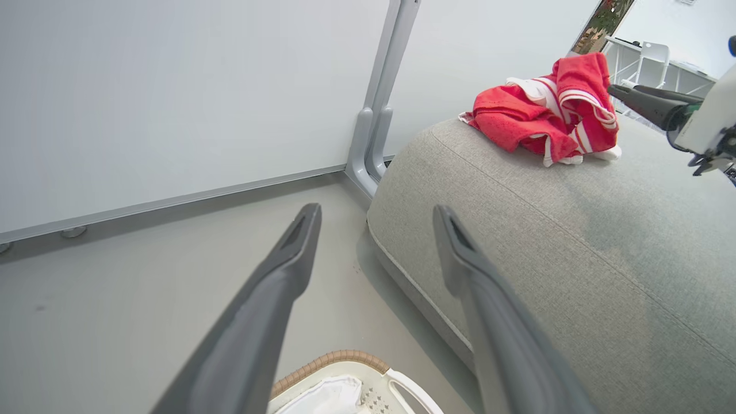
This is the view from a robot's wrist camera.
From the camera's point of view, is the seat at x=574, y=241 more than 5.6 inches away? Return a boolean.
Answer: True
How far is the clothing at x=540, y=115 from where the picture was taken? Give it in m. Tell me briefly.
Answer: The clothing at x=540, y=115 is at a depth of 0.402 meters.
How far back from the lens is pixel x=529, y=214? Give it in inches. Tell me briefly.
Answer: Pixel x=529, y=214 appears at a camera distance of 13.4 inches.
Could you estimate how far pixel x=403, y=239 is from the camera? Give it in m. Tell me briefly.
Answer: The camera sees pixel x=403, y=239 at a depth of 0.478 meters.
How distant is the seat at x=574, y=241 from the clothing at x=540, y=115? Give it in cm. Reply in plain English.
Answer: Straight-line distance, the clothing at x=540, y=115 to the seat at x=574, y=241: 19.9 centimeters.
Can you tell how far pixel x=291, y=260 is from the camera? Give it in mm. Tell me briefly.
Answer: Pixel x=291, y=260 lies at roughly 85 millimeters from the camera.
